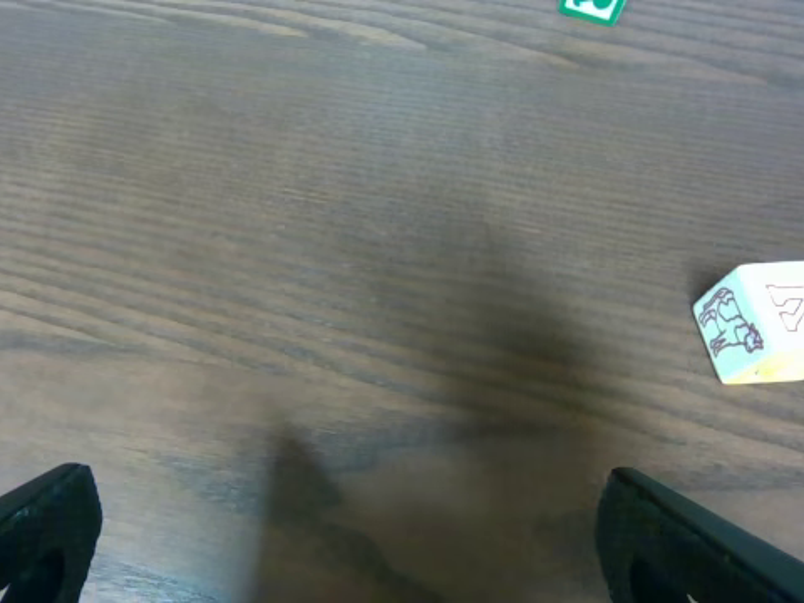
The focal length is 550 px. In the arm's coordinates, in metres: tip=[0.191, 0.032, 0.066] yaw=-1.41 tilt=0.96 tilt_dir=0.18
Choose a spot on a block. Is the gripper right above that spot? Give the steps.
Block: at (783, 329)
Spot straight below the gripper: (344, 540)
Offset right in the picture ≈ 0.133 m
Offset up in the picture ≈ 0.055 m
Picture right, in the arm's axes = (cos(yaw), sin(yaw)) = (cos(-1.41), sin(-1.41)) = (0.160, -0.987)
Picture up, in the arm's axes = (-sin(yaw), cos(yaw)) = (0.987, 0.160)
Move = offset right × picture right + offset up × picture up = 0.133 × (0.160, -0.987) + 0.055 × (0.987, 0.160) = (0.076, -0.122) m
Goal = tip + move = (0.191, 0.032) + (0.076, -0.122) = (0.267, -0.090) m
Distance to move = √(0.076² + (-0.122)²) = 0.144 m
Lined up (within 0.02 m)? 0.144 ≥ 0.02, so no
